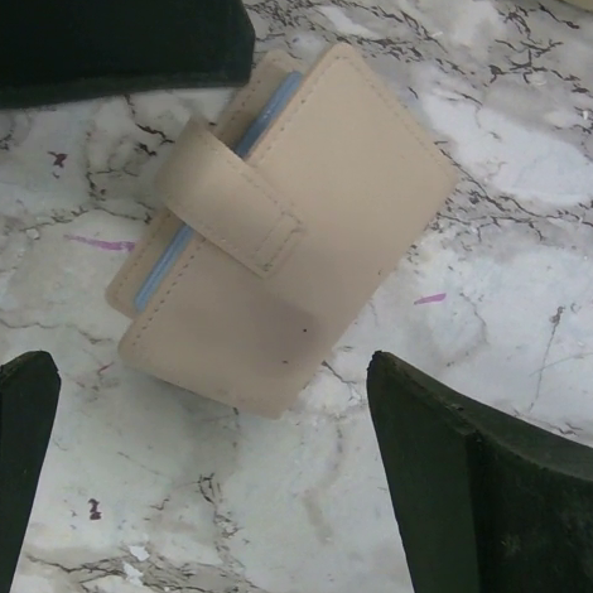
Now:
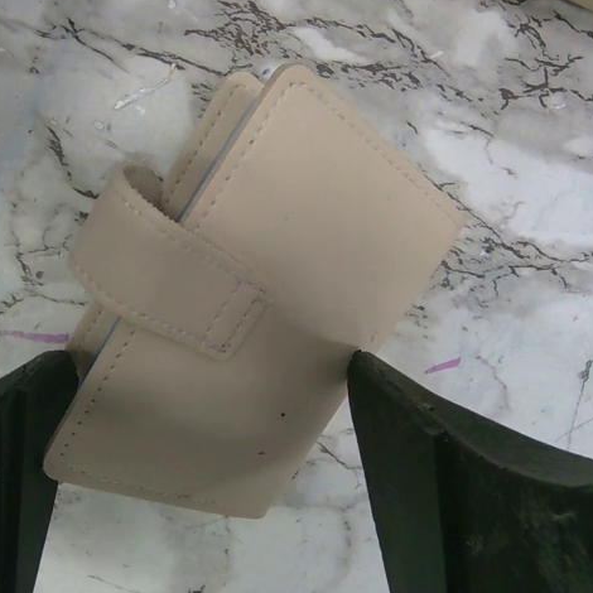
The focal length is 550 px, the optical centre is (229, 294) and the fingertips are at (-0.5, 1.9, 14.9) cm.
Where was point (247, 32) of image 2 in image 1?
[283, 7]
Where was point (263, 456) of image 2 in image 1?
[285, 364]
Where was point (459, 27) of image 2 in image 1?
[457, 12]
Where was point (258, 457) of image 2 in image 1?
[281, 365]
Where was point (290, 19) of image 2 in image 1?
out of view
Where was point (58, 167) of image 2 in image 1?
[125, 106]
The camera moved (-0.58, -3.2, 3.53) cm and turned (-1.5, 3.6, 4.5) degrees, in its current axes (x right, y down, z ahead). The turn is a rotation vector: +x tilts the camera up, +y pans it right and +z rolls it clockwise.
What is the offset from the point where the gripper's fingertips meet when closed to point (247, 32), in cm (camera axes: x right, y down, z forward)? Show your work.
In image 1: (283, 7)
Lens distortion: small
With the camera's turn undone = (283, 7) rotated by (1.5, -3.6, -4.5) degrees = (225, -13)
Parallax in y = -13 - 32 = -45 px
Pixels from centre = -13 - 294 = -307 px
Depth = (focal length * move down - pixels from centre * move ahead) / parallax = (550 * (-3.2) - (-307) * 3.53) / (-45) = (-1760 - (-1083.71)) / (-45) = -676.29 / (-45) = 15.0 cm
Right of the camera = (x - centre x) * depth / focal length = (247 - 229) * 15.0 / 550 = 0.5 cm
Down from the camera = (y - centre y) * depth / focal length = (32 - 294) * 15.0 / 550 = -7.1 cm
From the fingertips = (right, down, depth) - fingertips = (0.5, -7.1, 15.0) - (-0.5, 1.9, 14.9) = (1.0, -9.0, 0.1) cm
Between the fingers? no
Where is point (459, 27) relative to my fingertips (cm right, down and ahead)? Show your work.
In image 1: (457, 12)
Lens distortion: small
With the camera's turn undone = (457, 12) rotated by (1.5, -3.6, -4.5) degrees = (397, -15)
Parallax in x = 397 - 459 = -62 px
Pixels from centre = 397 - 229 = 168 px
Depth = (focal length * move right - pixels from centre * move ahead) / parallax = (550 * (-0.58) - 168 * 3.53) / (-62) = (-319 - 593.04) / (-62) = -912.04 / (-62) = 14.7 cm
Right of the camera ~ 6.3 cm
Down from the camera ~ -7.2 cm
From the fingertips = (right, down, depth) - fingertips = (6.3, -7.2, 14.7) - (-0.5, 1.9, 14.9) = (6.8, -9.1, -0.2) cm
Between the fingers? no
